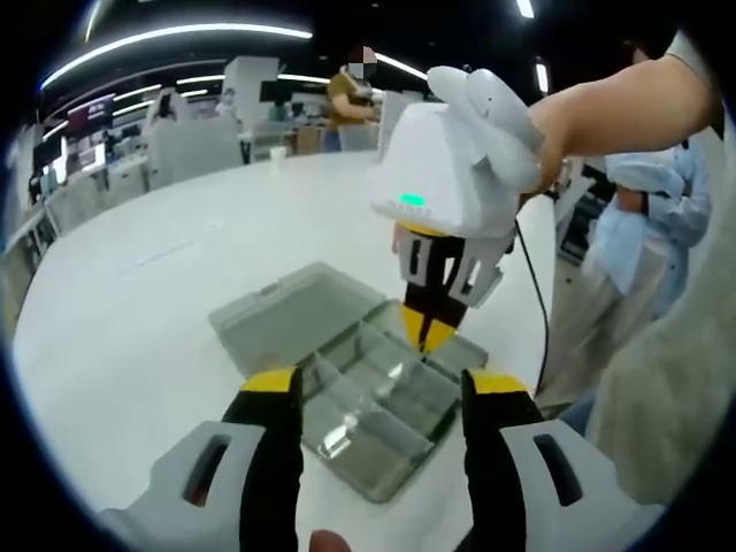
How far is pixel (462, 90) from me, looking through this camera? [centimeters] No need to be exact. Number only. 7
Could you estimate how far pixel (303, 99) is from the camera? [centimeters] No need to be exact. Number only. 352
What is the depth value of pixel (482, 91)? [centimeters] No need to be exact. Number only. 6
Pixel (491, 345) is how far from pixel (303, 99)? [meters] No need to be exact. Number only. 4.78
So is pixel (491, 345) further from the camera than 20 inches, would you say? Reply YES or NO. NO
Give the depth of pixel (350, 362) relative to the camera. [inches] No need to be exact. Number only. 9
